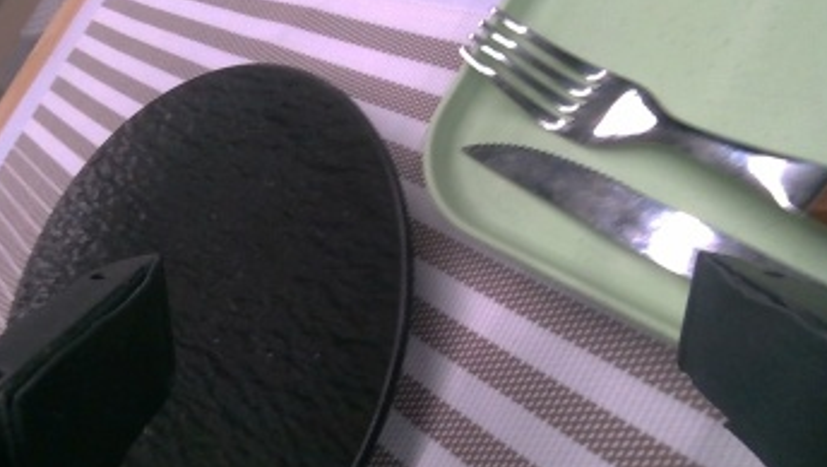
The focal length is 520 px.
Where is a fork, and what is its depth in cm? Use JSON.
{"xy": [585, 102], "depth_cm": 16.4}
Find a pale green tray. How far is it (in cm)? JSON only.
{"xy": [744, 30], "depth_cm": 14.8}
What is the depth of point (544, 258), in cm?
15.4
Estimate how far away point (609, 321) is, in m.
0.144
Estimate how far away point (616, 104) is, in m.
0.159
